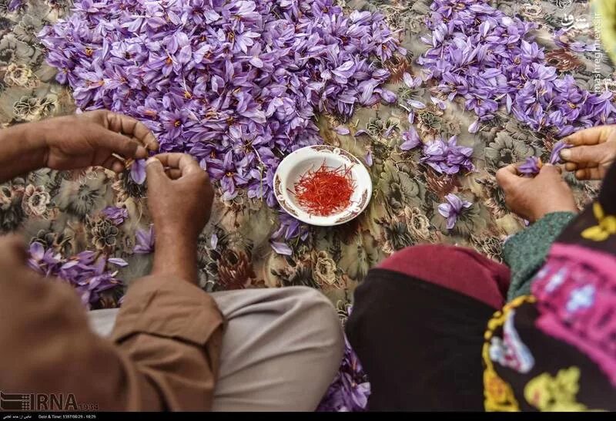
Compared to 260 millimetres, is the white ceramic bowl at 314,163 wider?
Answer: No.
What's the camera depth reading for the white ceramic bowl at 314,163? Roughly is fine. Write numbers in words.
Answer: Nine hundred thirty-six millimetres.
